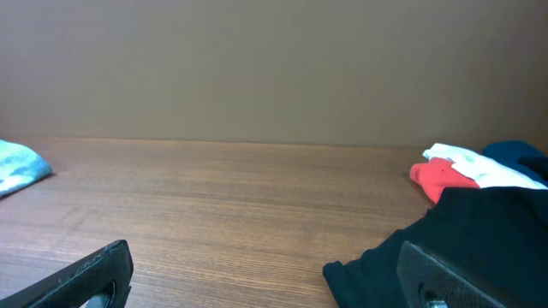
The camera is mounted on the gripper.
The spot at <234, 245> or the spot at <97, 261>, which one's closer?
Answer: the spot at <97, 261>
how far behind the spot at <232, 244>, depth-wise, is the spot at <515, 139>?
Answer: around 190 millimetres
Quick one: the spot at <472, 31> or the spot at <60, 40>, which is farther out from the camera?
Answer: the spot at <60, 40>
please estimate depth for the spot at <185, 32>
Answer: around 563 millimetres
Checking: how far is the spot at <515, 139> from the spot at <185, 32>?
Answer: around 698 millimetres
